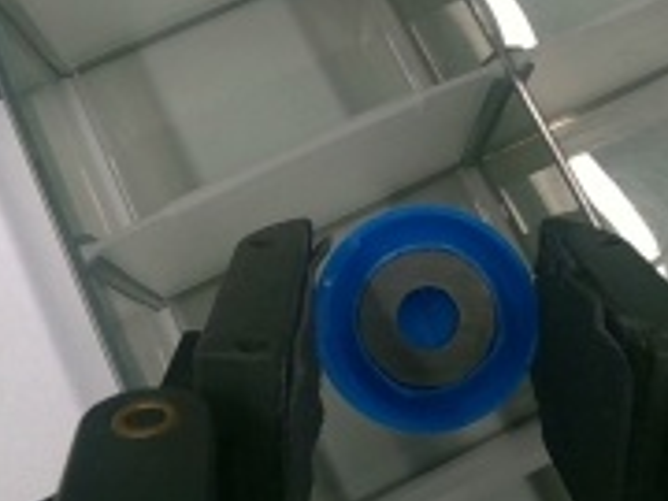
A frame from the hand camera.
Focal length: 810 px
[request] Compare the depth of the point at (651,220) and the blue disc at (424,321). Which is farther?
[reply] The point at (651,220) sits farther back.
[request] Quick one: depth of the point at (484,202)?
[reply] I'd say 14.5 cm.
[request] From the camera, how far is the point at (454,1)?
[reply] 12.2 cm, roughly.
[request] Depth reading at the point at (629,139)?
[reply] Approximately 15.0 cm.
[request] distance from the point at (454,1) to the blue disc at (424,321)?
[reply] roughly 5.6 cm
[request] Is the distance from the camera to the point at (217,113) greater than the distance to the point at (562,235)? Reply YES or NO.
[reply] YES
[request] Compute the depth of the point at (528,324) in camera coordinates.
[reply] I'd estimate 8.9 cm.
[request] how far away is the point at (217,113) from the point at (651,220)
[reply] Somewhere around 8.3 cm.
